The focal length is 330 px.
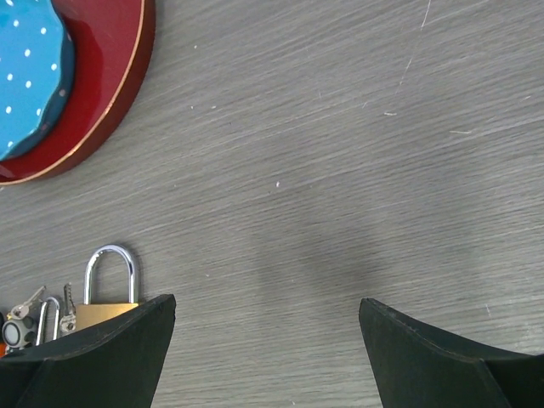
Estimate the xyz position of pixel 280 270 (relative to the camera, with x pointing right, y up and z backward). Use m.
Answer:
(0.005, -0.050, -0.247)

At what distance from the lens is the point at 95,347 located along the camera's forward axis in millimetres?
79

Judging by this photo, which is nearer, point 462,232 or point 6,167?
point 462,232

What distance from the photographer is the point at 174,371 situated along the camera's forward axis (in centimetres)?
28.4

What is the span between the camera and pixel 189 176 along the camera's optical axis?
0.266 metres

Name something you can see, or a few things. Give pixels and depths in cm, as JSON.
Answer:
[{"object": "large brass padlock", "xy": [109, 276], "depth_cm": 30.1}]

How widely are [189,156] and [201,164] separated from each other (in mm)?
12

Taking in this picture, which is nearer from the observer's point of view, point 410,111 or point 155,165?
point 410,111

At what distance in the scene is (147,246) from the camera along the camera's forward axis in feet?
0.935

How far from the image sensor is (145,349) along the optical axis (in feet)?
0.348

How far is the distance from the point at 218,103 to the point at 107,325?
0.636ft

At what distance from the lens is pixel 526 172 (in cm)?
19.2

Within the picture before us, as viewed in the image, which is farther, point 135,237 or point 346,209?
point 135,237

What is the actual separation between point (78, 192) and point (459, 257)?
1.039 ft

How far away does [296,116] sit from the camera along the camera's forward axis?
23.5cm

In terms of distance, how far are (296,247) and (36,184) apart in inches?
10.56

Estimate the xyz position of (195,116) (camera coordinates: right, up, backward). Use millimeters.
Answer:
(-61, 68, -261)

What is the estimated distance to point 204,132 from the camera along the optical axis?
0.850ft
